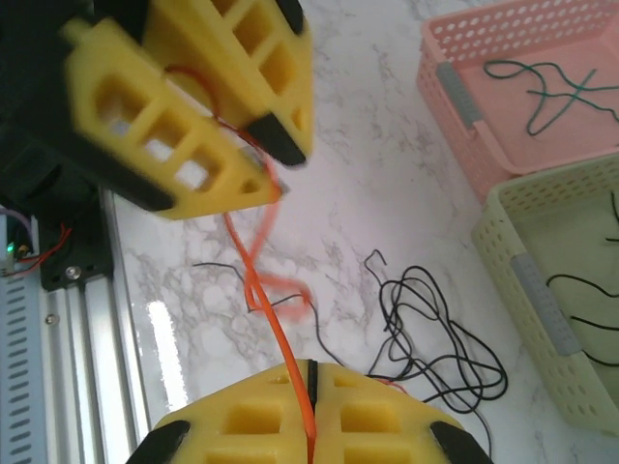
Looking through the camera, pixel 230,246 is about 405 millimetres away.
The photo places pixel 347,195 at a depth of 425 millimetres.
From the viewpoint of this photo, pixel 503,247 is 338 millimetres away.
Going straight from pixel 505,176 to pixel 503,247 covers 66 millimetres.
